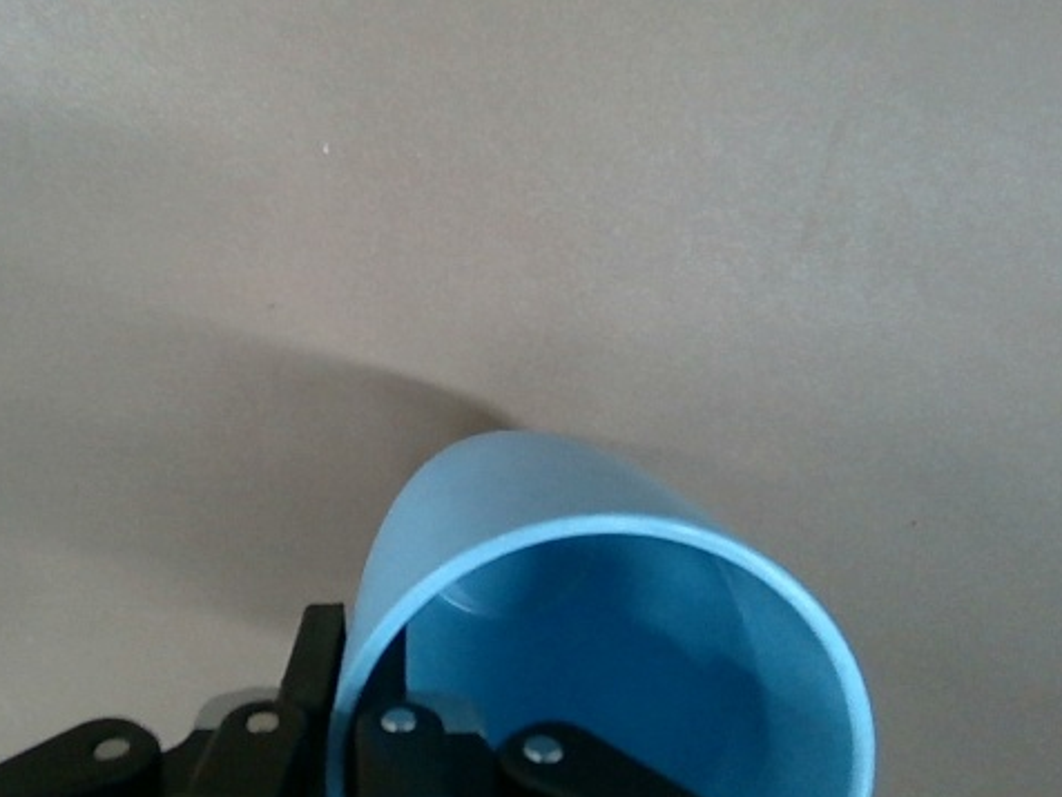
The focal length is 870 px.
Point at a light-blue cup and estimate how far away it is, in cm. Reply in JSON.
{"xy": [549, 583], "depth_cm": 22.7}
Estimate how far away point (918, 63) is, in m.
0.212
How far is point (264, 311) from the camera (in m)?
0.221
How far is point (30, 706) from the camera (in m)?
0.241
